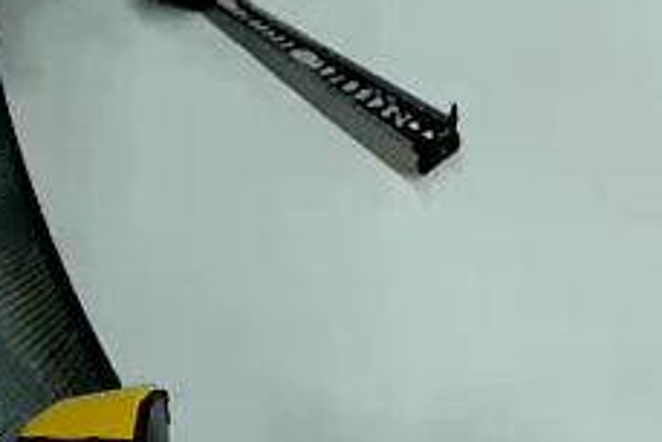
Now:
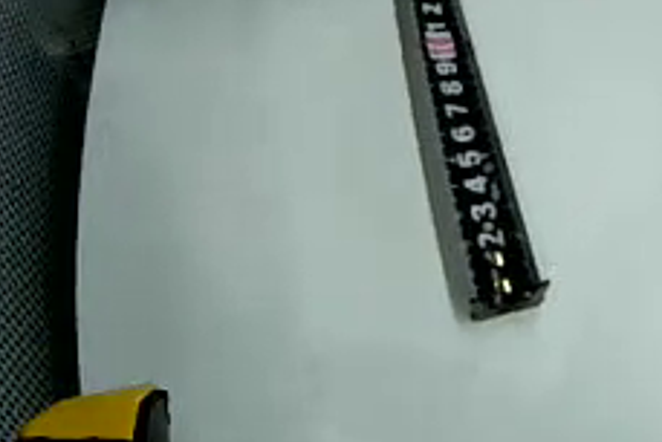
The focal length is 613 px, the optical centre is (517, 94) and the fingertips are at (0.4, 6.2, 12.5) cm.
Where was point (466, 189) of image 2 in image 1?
[373, 107]
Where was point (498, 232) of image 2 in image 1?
[406, 115]
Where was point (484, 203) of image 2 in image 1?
[387, 107]
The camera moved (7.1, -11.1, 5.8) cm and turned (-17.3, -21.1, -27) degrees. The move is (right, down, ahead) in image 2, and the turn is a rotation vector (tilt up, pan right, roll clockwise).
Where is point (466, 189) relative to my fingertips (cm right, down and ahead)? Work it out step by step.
Same point in image 1: (373, 107)
Lens distortion: small
Without the rotation = (373, 107) rotated by (17.3, 21.1, 27) degrees = (649, -93)
Shift in y = -93 - 189 = -282 px
Pixels from centre = -93 - 94 = -187 px
Depth = (focal length * move down - pixels from centre * move ahead) / shift = (613 * (-11.1) - (-187) * 5.8) / (-282) = (-6804.3 - (-1084.6)) / (-282) = -5719.7 / (-282) = 20.3 cm
Right of the camera = (x - centre x) * depth / focal length = (466 - 517) * 20.3 / 613 = -1.7 cm
Down from the camera = (y - centre y) * depth / focal length = (189 - 94) * 20.3 / 613 = 3.1 cm
From the fingertips = (right, down, depth) - fingertips = (-1.7, 3.1, 20.3) - (0.4, 6.2, 12.5) = (-2.1, -3.1, 7.8) cm
If I closed now, would that point be between the fingertips? no
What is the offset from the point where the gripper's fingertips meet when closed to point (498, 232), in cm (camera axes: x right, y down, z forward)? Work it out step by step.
Same point in image 1: (406, 115)
Lens distortion: small
Without the rotation = (406, 115) rotated by (17.3, 21.1, 27) degrees = (676, -71)
Shift in y = -71 - 232 = -303 px
Pixels from centre = -71 - 94 = -165 px
Depth = (focal length * move down - pixels from centre * move ahead) / shift = (613 * (-11.1) - (-165) * 5.8) / (-303) = (-6804.3 - (-957)) / (-303) = -5847.3 / (-303) = 19.3 cm
Right of the camera = (x - centre x) * depth / focal length = (498 - 517) * 19.3 / 613 = -0.6 cm
Down from the camera = (y - centre y) * depth / focal length = (232 - 94) * 19.3 / 613 = 4.3 cm
From the fingertips = (right, down, depth) - fingertips = (-0.6, 4.3, 19.3) - (0.4, 6.2, 12.5) = (-1.0, -1.9, 6.8) cm
If I closed now, would that point be between the fingertips? no
